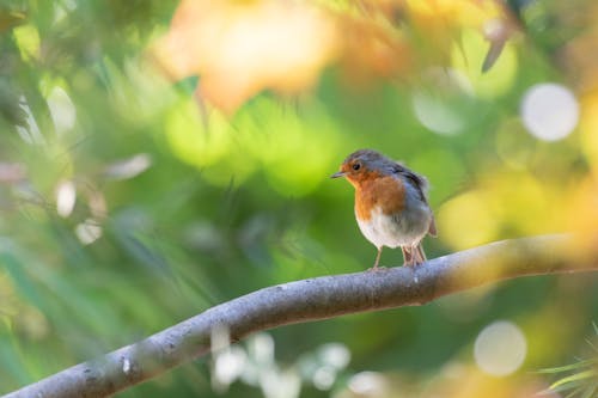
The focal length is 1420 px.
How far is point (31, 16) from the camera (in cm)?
100.4
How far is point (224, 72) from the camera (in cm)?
107.3
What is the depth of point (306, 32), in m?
1.045
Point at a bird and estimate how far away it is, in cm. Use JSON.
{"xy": [389, 203], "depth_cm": 136.5}
